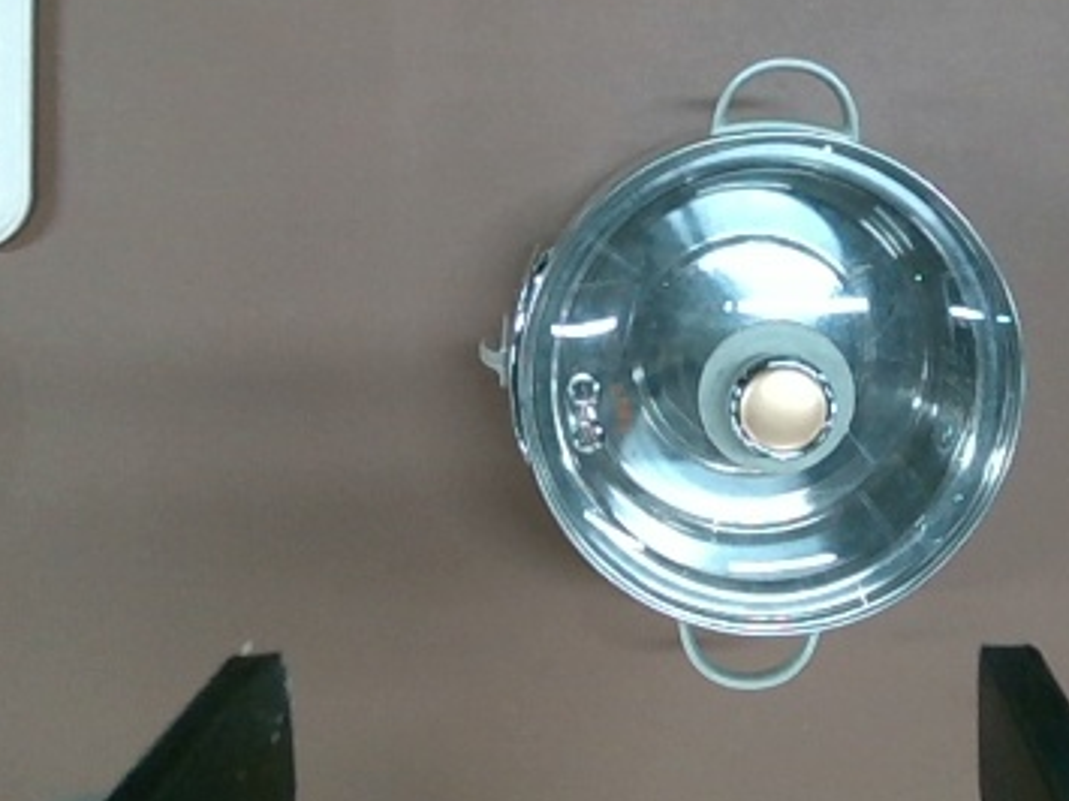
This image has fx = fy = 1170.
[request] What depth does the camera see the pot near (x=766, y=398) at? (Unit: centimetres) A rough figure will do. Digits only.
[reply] 50
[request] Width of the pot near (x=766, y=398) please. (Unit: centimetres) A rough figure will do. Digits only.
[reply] 24
